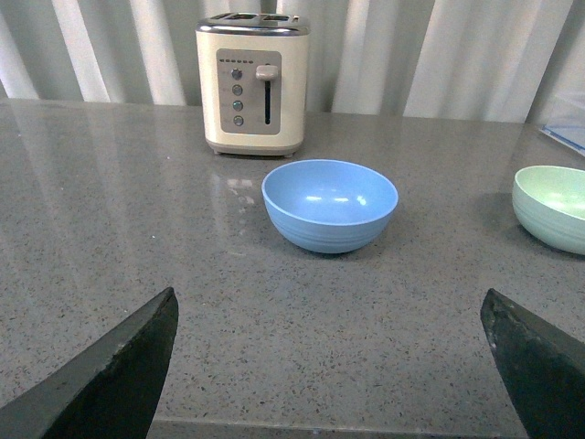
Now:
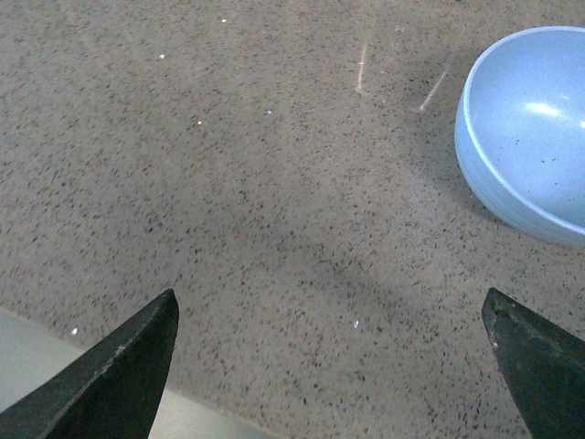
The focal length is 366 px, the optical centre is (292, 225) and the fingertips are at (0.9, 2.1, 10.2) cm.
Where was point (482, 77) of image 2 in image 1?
[271, 187]
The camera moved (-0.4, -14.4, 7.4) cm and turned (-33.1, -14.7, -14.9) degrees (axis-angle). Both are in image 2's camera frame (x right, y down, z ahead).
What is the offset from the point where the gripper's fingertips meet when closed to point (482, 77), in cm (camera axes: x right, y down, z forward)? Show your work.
Same point in image 1: (271, 187)
Lens distortion: small
With the camera's turn undone = (271, 187) rotated by (33.1, 14.7, 14.9) degrees = (424, -66)
Shift in y = -66 - 77 = -143 px
Pixels from centre = -66 - 225 = -291 px
Depth = (focal length · move down - pixels from centre · move ahead) / shift = (366 · (-14.4) - (-291) · 7.4) / (-143) = (-5270.4 - (-2153.4)) / (-143) = -3117 / (-143) = 21.8 cm
Right of the camera = (x - centre x) · depth / focal length = (482 - 292) · 21.8 / 366 = 11.3 cm
Down from the camera = (y - centre y) · depth / focal length = (77 - 225) · 21.8 / 366 = -8.8 cm
Offset = (right, down, depth) - fingertips = (11.3, -8.8, 21.8) - (0.9, 2.1, 10.2) = (10.4, -10.9, 11.6) cm
Between the fingers? no
